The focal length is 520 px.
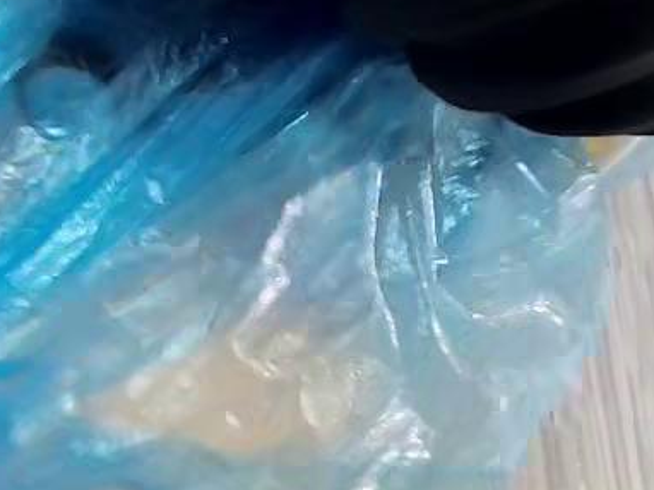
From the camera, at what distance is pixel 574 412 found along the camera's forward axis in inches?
49.99

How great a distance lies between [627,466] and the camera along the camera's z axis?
1.401 metres

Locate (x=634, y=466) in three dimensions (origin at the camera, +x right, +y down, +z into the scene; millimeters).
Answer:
(829, 598, 1423)

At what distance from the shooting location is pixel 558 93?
7.2 cm

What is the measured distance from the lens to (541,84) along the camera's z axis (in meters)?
0.071

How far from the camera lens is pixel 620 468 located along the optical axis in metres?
1.371

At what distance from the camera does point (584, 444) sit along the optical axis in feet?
4.191

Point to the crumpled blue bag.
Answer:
[276,322]

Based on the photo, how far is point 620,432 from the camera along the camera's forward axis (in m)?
1.402

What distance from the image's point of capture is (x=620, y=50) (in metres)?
0.064
